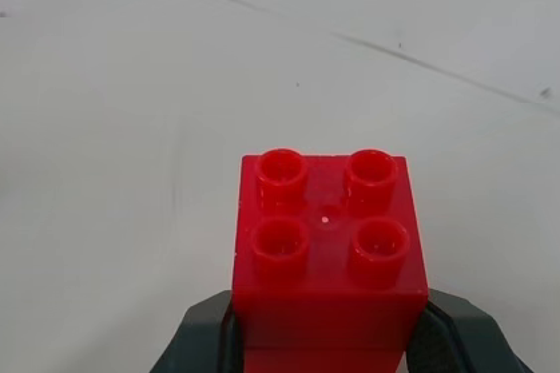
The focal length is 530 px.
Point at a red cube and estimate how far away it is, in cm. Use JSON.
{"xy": [329, 254], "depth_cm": 8.4}
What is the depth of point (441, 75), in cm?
18.3
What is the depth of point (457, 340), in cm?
7.3
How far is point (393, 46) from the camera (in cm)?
19.3
